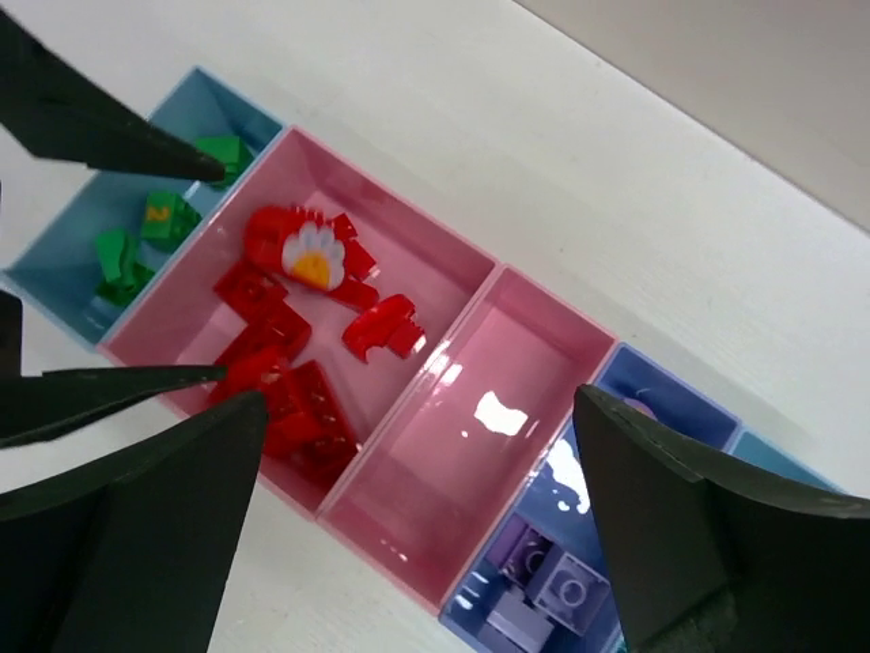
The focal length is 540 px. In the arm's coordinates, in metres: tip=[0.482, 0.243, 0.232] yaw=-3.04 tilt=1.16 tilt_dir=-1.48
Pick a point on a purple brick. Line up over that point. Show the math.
Purple brick: at (566, 588)
Spot straight below the gripper: (424, 448)
Gap right in the image ≈ 0.075 m
Gap up in the image ≈ -0.075 m
Image right, in the arm's axes = (cos(yaw), sin(yaw)) = (cos(-3.04), sin(-3.04)) = (-0.995, -0.101)
Image up, in the arm's axes = (-sin(yaw), cos(yaw)) = (0.101, -0.995)
Move = gap right × image right + gap up × image up = 0.075 × (-0.995, -0.101) + (-0.075) × (0.101, -0.995) = (-0.082, 0.067) m
New position = tip + move = (0.482, 0.243) + (-0.082, 0.067) = (0.400, 0.310) m
Distance to move = √((-0.082)² + 0.067²) = 0.106 m
Lined up to begin with (within 0.02 m)? 0.106 ≥ 0.02, so no
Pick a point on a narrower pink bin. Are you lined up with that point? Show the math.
Narrower pink bin: at (445, 465)
Spot straight below the gripper: (424, 448)
Gap right in the image ≈ 0.013 m
Gap up in the image ≈ -0.010 m
Image right, in the arm's axes = (cos(yaw), sin(yaw)) = (cos(-3.04), sin(-3.04)) = (-0.995, -0.101)
Image up, in the arm's axes = (-sin(yaw), cos(yaw)) = (0.101, -0.995)
Move = gap right × image right + gap up × image up = 0.013 × (-0.995, -0.101) + (-0.010) × (0.101, -0.995) = (-0.014, 0.009) m
New position = tip + move = (0.482, 0.243) + (-0.014, 0.009) = (0.468, 0.252) m
Distance to move = √((-0.014)² + 0.009²) = 0.017 m
Lined up (within 0.02 m)? 0.017 < 0.02, so yes
